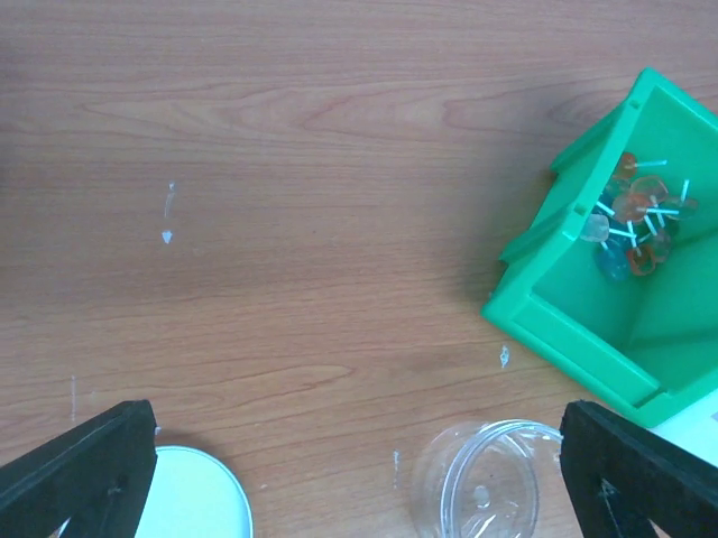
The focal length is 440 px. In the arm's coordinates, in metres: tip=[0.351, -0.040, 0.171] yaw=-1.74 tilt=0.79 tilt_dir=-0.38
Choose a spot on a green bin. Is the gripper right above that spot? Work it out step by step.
Green bin: at (636, 339)
Going straight down, the gripper lands at: (298, 424)
Error right in the image ~ 0.224 m
Error up in the image ~ 0.055 m
Image right, in the arm's axes = (cos(yaw), sin(yaw)) = (cos(-1.74), sin(-1.74)) = (-0.168, -0.986)
Image up, in the arm's axes = (-sin(yaw), cos(yaw)) = (0.986, -0.168)
Move = error right * image right + error up * image up = 0.224 * (-0.168, -0.986) + 0.055 * (0.986, -0.168) = (0.017, -0.230) m
New position = tip + move = (0.351, -0.040) + (0.017, -0.230) = (0.368, -0.270) m
Distance to move = sqrt(0.017**2 + (-0.230)**2) = 0.231 m
Lined up (within 0.02 m)? 0.231 >= 0.02, so no
